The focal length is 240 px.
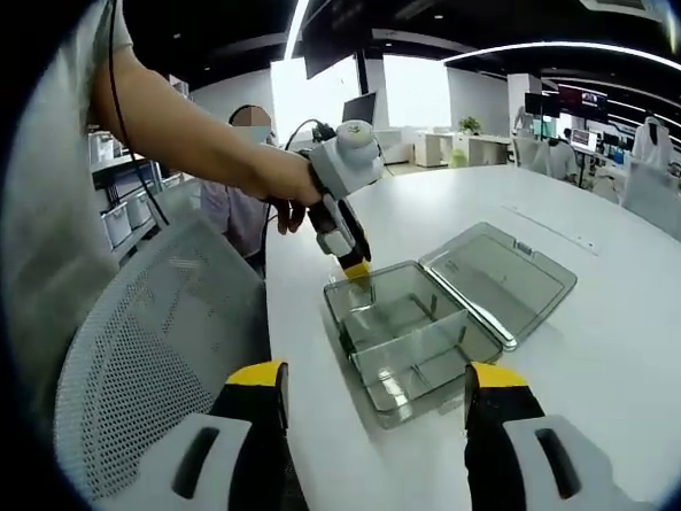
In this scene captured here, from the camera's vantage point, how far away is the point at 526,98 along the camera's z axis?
2.178 metres

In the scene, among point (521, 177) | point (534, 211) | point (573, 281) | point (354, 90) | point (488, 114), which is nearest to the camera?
point (573, 281)

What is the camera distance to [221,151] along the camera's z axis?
0.213 m

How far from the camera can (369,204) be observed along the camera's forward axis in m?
0.638

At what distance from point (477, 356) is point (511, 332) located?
0.041 meters

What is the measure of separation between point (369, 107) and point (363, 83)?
18.7cm

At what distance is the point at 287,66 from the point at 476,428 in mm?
4617

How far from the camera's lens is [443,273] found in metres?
0.270

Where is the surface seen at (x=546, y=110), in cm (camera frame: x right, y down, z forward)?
(288.3, -216.4, 206.0)

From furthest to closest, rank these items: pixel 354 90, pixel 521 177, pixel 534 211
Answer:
pixel 354 90 → pixel 521 177 → pixel 534 211

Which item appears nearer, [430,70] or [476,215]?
[476,215]

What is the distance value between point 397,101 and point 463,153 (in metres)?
1.708

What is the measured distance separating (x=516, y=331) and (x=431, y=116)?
5160 millimetres

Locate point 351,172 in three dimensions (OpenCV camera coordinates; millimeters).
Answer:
(11, -86, 243)

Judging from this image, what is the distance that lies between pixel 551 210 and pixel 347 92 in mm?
3996

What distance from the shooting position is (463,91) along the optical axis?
384.6 centimetres

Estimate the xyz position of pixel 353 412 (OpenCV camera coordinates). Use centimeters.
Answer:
(0.7, 13.9, 18.1)

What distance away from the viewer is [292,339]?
0.893 feet

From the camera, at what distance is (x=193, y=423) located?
0.174 feet

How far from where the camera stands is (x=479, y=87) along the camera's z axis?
3799 mm

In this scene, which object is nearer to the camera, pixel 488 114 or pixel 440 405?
pixel 440 405

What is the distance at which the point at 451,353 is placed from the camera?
0.212 meters

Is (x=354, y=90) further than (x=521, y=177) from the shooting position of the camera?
Yes
